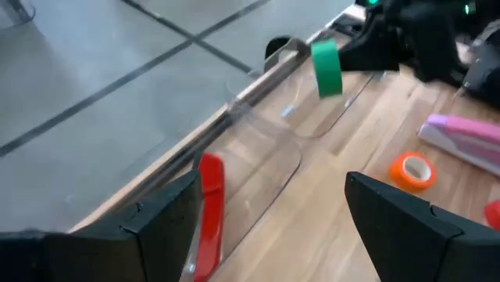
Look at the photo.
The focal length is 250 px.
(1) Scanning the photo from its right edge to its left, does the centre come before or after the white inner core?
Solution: after
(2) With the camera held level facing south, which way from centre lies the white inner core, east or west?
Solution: west
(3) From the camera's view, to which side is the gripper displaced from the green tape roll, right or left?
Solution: left
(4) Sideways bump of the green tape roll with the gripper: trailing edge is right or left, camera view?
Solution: left
